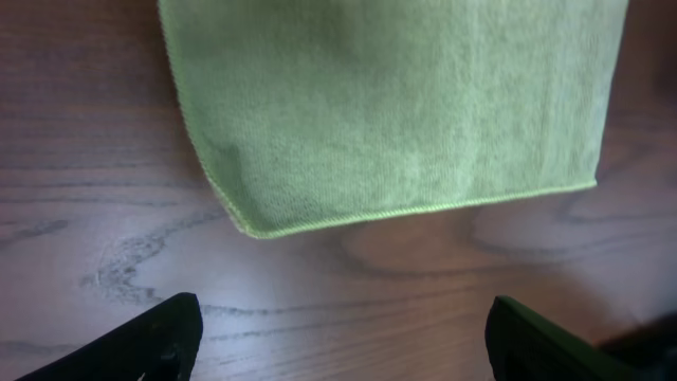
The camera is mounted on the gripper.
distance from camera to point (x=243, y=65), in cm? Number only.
16.8
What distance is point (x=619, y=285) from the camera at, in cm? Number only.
32.1
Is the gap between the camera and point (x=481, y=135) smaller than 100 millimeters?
No.
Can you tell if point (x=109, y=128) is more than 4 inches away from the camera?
Yes.
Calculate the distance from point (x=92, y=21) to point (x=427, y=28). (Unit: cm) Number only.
16.6
